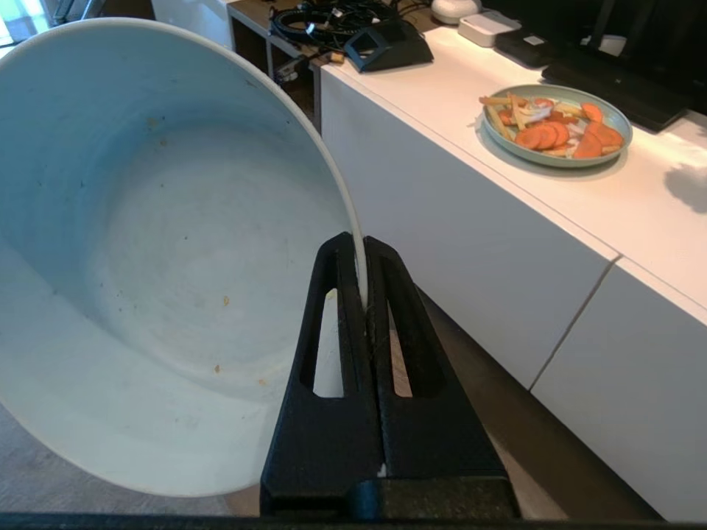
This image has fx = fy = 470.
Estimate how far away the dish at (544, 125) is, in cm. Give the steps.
Real size ≈ 19.8 cm
Endpoints: (483, 121), (631, 131)
Apparent size = √((631 − 483)² + (131 − 121)²) = 148 px
Depth = focal length × real size / apparent size = 470 × 19.8 / 148 = 62.9 cm
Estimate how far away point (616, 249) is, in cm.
52.6
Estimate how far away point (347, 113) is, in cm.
83.0
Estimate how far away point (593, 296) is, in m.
0.557
